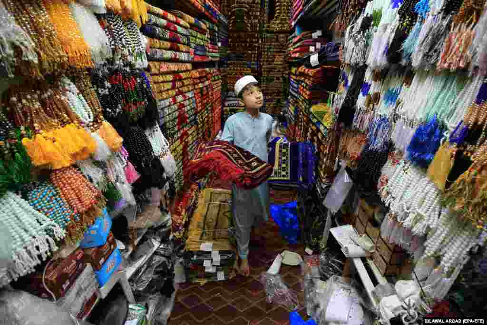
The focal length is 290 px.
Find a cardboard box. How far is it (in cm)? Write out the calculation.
Position in the image: (57, 276)
Endpoints: (33, 293), (82, 259)
Apparent span = √((82 − 33)² + (293 − 259)²) = 60 px
True span ≈ 21.4 cm
Depth = focal length × true span ÷ apparent span = 290 × 21.4 ÷ 60 = 103.4 cm
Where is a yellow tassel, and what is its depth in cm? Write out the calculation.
Position in the image: (110, 136)
Endpoints: (101, 123), (119, 149)
Apparent span = √((119 − 101)² + (149 − 123)²) = 32 px
True span ≈ 13.5 cm
Depth = focal length × true span ÷ apparent span = 290 × 13.5 ÷ 32 = 122.3 cm
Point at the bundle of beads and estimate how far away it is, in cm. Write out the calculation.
Position in the image: (56, 210)
Endpoints: (34, 187), (82, 237)
Apparent span = √((82 − 34)² + (237 − 187)²) = 69 px
True span ≈ 23.4 cm
Depth = focal length × true span ÷ apparent span = 290 × 23.4 ÷ 69 = 98.3 cm
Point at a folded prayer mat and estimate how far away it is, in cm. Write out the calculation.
Position in the image: (228, 164)
Endpoints: (193, 158), (271, 172)
Apparent span = √((271 − 193)² + (172 − 158)²) = 79 px
True span ≈ 50.9 cm
Depth = focal length × true span ÷ apparent span = 290 × 50.9 ÷ 79 = 186.8 cm
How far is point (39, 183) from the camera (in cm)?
99.0
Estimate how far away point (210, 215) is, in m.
2.480
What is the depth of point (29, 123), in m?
0.982
